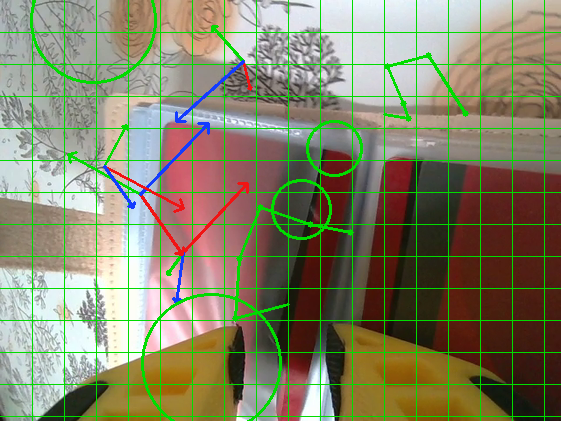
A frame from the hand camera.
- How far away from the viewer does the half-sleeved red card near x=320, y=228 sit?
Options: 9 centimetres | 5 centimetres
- 9 centimetres
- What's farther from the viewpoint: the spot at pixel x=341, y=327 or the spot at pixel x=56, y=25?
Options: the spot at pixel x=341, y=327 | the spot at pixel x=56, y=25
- the spot at pixel x=56, y=25
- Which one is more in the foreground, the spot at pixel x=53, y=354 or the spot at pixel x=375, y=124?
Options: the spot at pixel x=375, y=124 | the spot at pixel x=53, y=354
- the spot at pixel x=375, y=124
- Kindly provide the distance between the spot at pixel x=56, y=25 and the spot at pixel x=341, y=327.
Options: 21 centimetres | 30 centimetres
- 21 centimetres
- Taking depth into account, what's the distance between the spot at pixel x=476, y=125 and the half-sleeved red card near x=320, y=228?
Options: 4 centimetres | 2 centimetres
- 4 centimetres
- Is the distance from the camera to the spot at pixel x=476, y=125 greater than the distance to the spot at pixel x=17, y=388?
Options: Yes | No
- No
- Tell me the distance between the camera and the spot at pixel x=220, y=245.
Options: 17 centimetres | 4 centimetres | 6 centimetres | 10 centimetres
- 10 centimetres
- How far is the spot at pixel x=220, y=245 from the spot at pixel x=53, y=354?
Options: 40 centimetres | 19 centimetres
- 19 centimetres
